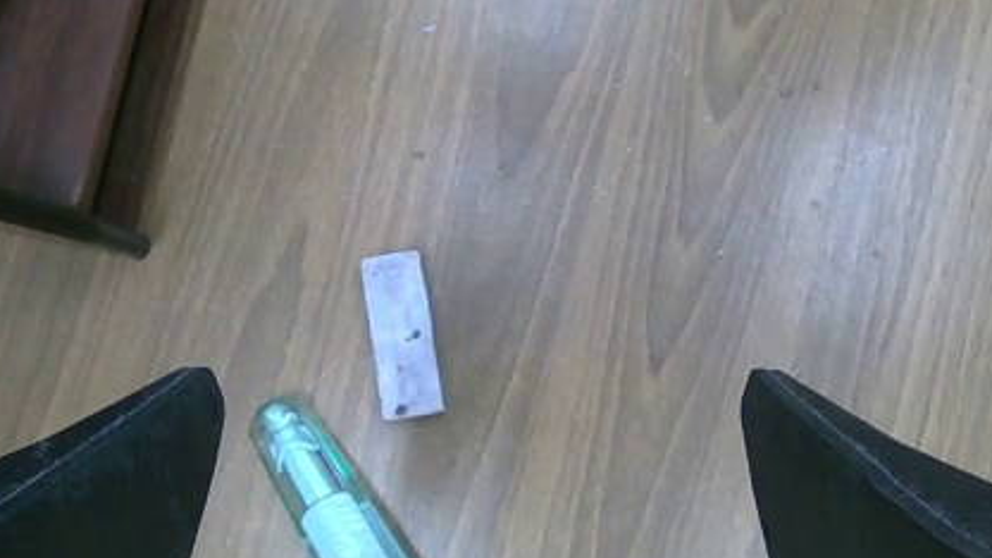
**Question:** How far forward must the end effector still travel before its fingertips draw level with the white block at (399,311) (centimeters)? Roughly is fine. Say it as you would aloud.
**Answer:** eleven centimetres

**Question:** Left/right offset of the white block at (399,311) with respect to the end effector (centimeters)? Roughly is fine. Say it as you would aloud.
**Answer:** three centimetres to the left

